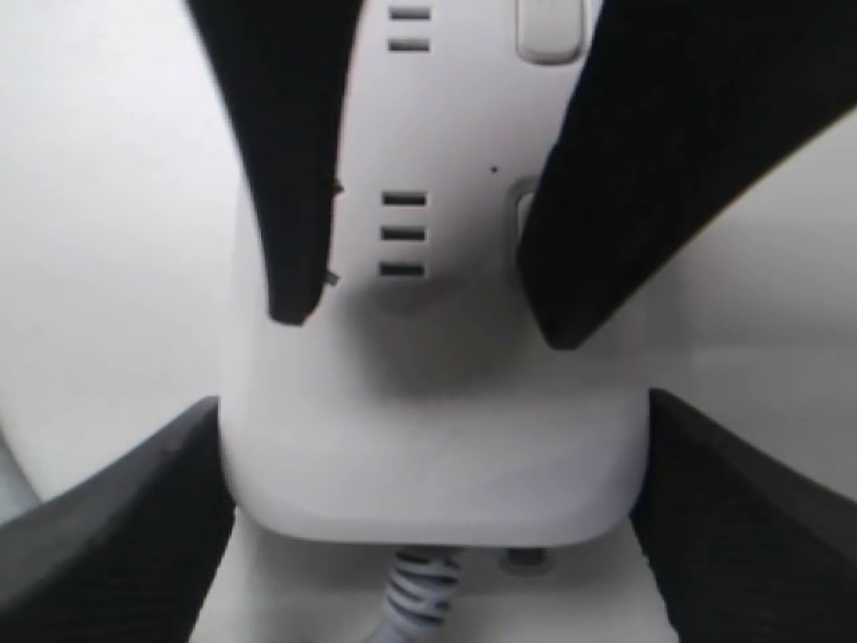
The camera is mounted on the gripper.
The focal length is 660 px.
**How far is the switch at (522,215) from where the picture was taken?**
~11.1 centimeters

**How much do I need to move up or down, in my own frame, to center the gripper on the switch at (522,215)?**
4.5 centimeters up

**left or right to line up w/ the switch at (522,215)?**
right

